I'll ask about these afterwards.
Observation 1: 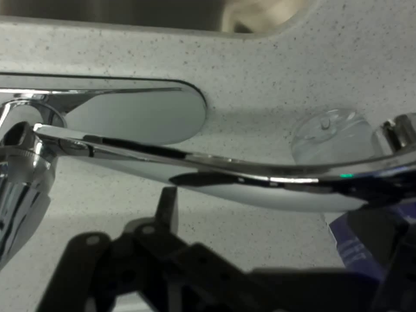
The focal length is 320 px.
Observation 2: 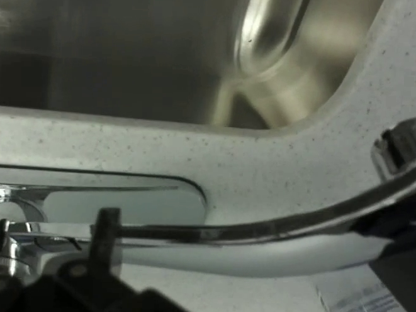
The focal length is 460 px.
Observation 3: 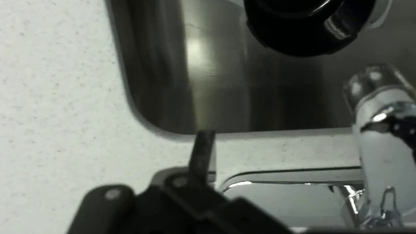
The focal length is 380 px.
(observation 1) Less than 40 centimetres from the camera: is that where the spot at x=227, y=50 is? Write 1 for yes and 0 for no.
1
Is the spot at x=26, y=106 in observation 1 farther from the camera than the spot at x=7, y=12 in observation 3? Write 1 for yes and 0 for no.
0
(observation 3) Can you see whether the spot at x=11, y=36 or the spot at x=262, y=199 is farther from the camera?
spot at x=262, y=199
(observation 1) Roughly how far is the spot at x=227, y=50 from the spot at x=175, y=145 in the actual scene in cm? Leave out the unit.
10
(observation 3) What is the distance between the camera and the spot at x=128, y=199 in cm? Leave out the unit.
11
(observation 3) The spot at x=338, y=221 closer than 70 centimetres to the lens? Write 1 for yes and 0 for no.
1
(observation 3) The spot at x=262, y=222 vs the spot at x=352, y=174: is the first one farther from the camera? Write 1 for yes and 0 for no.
0
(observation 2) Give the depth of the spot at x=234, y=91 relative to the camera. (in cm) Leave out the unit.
39
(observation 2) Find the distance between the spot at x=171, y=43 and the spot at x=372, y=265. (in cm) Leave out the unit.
28
